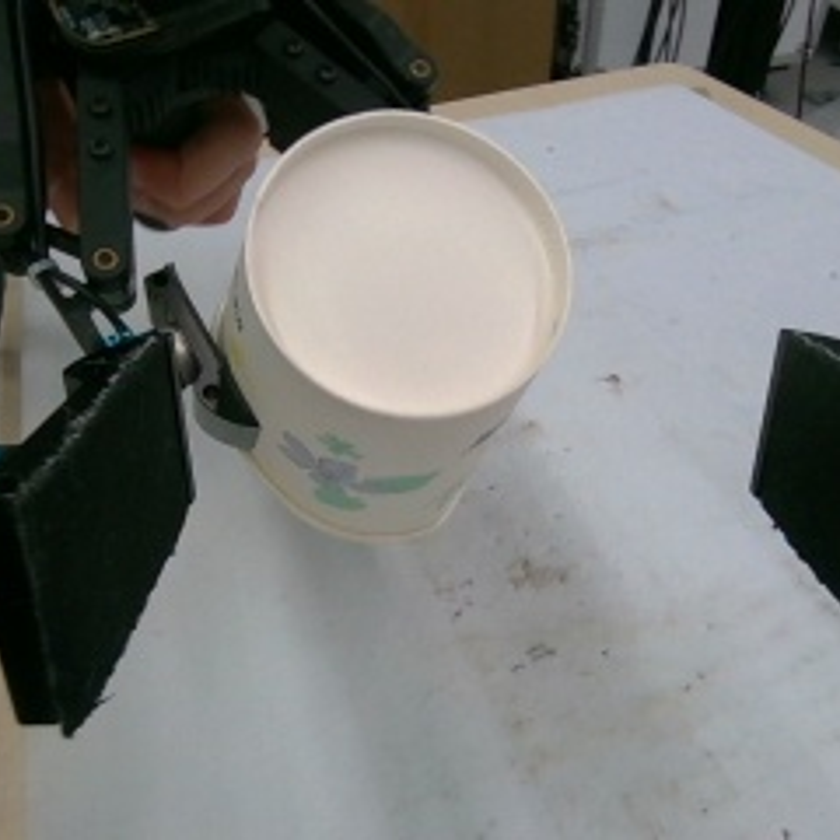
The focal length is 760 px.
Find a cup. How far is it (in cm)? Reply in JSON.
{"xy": [393, 309], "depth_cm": 14.1}
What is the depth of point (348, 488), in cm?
16.5
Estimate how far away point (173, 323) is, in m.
0.161
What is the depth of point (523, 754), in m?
0.225
